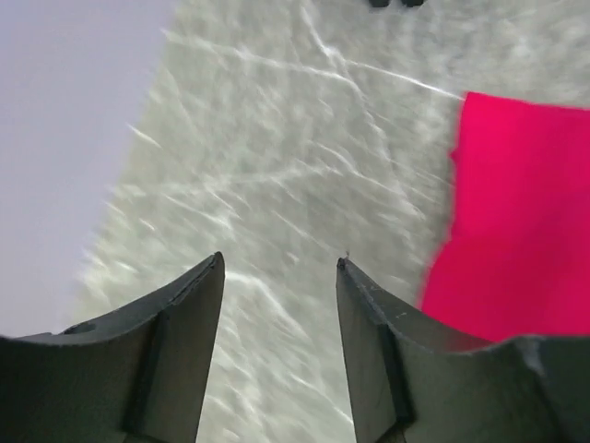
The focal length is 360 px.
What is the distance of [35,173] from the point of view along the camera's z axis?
404 millimetres

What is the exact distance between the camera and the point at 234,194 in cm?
40.5

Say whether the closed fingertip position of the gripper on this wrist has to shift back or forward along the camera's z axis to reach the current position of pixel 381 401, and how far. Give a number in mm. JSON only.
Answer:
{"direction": "back", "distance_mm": 73}

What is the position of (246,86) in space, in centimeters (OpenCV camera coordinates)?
(-5.7, -16.6, 43.6)

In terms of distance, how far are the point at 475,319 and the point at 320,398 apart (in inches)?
5.84

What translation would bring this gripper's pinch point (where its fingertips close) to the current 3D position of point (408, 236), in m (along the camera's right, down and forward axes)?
(0.108, -0.006, 0.169)

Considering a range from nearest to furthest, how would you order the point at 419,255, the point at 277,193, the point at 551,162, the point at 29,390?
the point at 29,390
the point at 551,162
the point at 419,255
the point at 277,193

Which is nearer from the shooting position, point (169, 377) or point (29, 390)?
point (29, 390)

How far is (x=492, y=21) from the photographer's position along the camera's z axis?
13.12 inches

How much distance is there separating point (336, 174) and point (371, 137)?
0.05m

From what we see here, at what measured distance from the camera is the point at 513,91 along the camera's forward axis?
0.31 metres

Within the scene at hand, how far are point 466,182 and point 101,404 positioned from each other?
0.28m

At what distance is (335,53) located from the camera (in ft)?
1.30

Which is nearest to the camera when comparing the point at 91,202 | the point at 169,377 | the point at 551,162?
the point at 169,377

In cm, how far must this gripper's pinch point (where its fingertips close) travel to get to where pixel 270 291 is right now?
21.6

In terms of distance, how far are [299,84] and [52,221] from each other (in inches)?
13.18

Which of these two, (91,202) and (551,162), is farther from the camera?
(91,202)

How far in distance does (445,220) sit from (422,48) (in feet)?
0.58

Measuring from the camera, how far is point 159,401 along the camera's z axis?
0.270 feet

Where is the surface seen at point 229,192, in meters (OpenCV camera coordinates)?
(-0.073, -0.035, 0.408)

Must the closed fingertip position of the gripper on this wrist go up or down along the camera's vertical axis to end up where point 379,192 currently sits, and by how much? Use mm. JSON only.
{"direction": "up", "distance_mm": 47}

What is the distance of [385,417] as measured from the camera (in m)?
0.07

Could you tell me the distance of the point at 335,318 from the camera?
1.074 feet

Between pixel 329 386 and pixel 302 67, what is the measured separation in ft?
1.09

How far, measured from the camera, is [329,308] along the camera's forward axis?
0.33 m

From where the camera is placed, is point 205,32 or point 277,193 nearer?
point 277,193

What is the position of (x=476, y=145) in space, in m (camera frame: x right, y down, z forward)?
(0.145, -0.062, 0.284)
